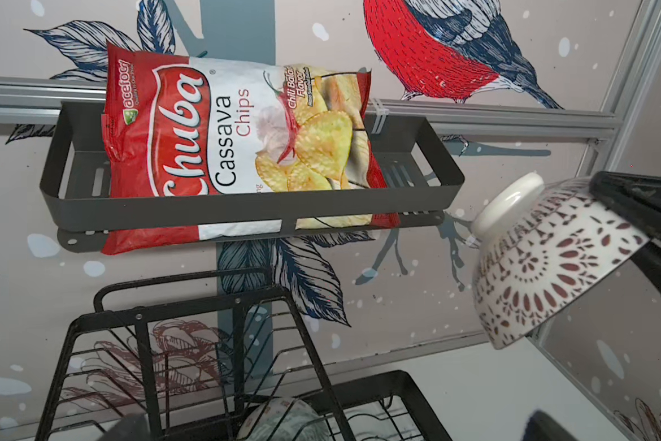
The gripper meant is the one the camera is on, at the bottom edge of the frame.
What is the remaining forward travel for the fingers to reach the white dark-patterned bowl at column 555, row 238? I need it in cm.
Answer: Roughly 8.7 cm ahead of the tips.
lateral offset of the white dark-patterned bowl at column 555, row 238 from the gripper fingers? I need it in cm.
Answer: Maybe 10.3 cm to the right.
